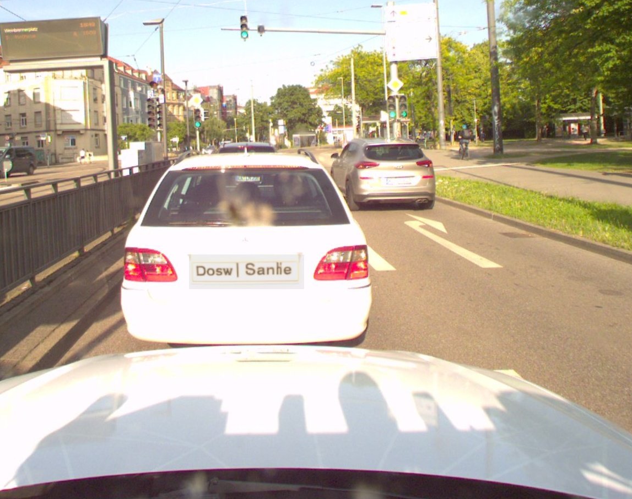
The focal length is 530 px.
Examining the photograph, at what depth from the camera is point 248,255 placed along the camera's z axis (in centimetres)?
347

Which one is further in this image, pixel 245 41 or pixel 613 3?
pixel 245 41

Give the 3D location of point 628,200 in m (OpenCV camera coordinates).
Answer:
(5.86, -1.02, 11.08)

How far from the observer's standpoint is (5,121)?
234 feet

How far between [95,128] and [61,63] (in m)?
72.9

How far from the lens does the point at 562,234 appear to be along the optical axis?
28.6 ft

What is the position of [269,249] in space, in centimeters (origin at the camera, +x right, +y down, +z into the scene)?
(-31, -1, 344)

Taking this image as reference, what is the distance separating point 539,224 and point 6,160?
1004 inches

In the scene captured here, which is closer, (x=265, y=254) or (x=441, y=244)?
(x=265, y=254)

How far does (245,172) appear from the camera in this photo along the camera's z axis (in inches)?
146

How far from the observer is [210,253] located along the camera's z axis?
3441 millimetres

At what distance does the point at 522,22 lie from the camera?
69.0 ft

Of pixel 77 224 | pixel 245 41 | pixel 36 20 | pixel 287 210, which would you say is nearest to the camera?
pixel 287 210

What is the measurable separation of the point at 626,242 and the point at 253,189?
5843mm

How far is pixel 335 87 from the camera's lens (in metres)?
67.7

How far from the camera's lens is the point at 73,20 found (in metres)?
7.54

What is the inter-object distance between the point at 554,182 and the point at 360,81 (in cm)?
5443

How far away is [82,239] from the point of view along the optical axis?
6.29 m

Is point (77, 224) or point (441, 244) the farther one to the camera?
point (441, 244)

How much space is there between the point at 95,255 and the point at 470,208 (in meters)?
8.22

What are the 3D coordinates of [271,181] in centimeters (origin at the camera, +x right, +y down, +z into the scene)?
(-33, -47, 370)

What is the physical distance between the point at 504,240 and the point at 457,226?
4.97 feet

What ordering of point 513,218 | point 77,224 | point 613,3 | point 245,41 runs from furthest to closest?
point 245,41, point 613,3, point 513,218, point 77,224
